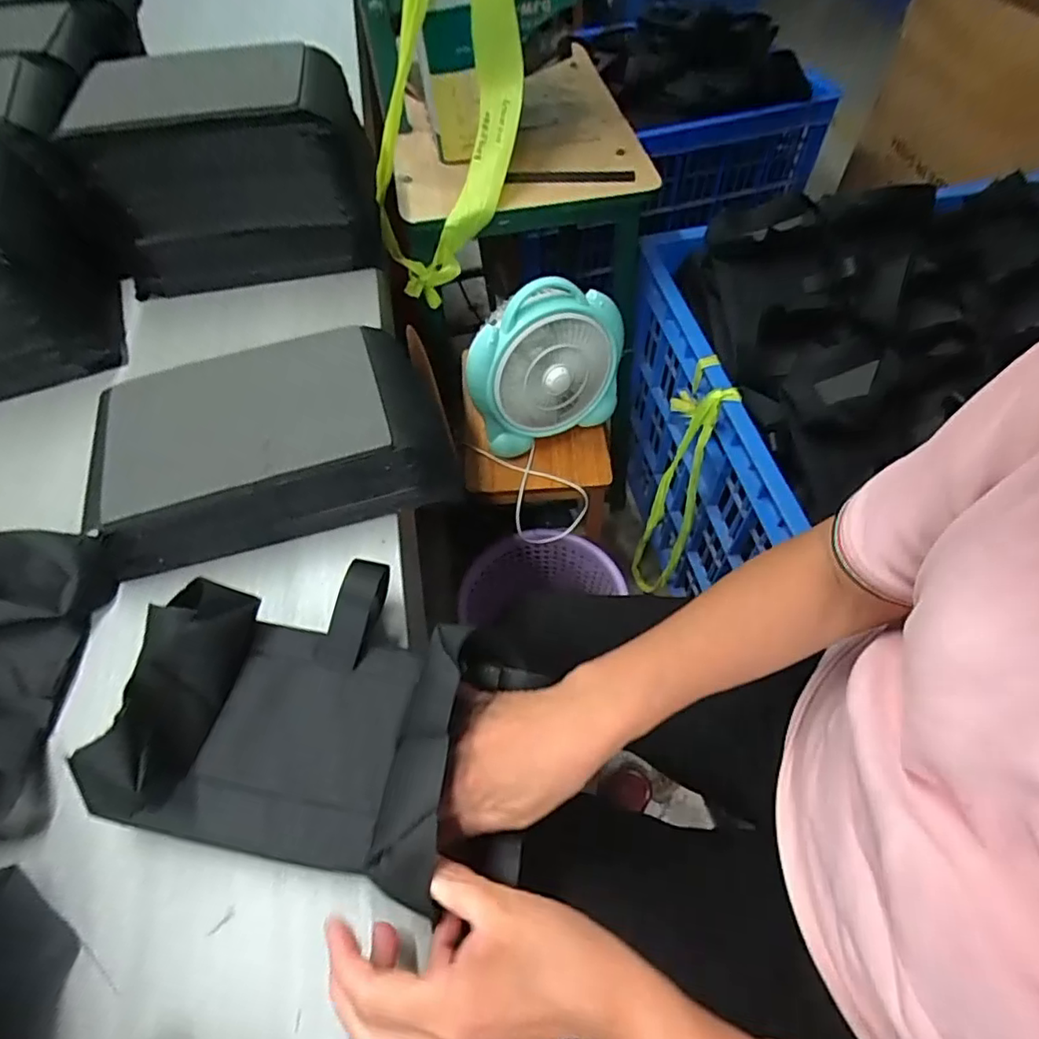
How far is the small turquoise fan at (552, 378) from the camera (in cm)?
87.6
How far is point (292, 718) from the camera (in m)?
0.34
